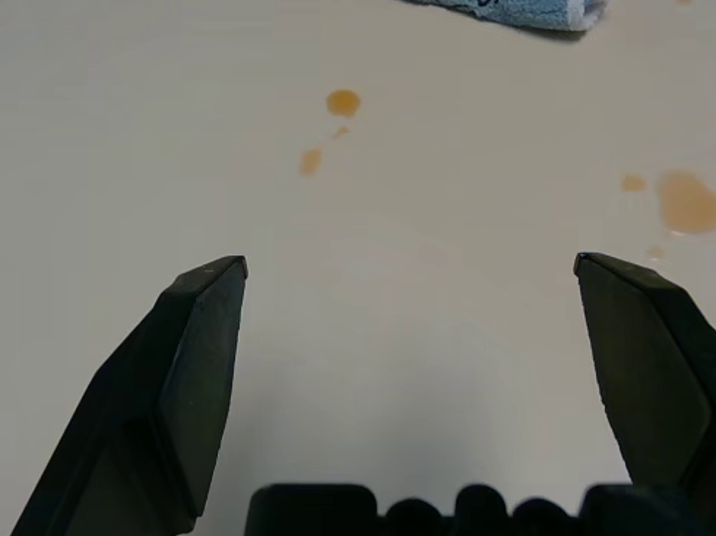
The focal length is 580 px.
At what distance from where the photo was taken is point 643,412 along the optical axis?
0.325 feet

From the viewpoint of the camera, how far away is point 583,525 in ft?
0.202

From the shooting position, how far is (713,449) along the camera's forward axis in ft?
0.267

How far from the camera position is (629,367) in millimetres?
105

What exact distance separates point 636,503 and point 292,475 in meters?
0.171

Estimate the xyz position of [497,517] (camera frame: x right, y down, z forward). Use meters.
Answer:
(0.015, 0.027, 0.063)

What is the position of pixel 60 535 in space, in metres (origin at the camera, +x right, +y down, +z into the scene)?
(-0.032, 0.029, 0.063)

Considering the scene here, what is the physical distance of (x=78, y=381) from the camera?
237mm

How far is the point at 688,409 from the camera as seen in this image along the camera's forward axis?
0.086 meters

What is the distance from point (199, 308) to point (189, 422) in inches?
0.73

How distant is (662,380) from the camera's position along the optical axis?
9.4 centimetres

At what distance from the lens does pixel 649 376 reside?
9.8 centimetres

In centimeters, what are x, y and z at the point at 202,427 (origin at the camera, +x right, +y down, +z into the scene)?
(-2.5, 2.6, 9.5)

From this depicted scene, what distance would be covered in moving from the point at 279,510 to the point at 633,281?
7.8 centimetres

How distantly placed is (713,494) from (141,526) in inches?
3.23

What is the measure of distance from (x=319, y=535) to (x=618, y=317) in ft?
0.248

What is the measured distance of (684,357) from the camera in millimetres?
88

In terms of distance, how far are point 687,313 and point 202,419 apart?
0.083 metres
